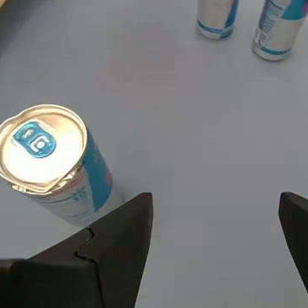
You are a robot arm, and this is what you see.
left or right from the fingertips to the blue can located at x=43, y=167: left
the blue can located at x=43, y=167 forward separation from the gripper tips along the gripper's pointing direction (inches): 1.3
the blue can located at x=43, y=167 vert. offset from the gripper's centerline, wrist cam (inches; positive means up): 0.1
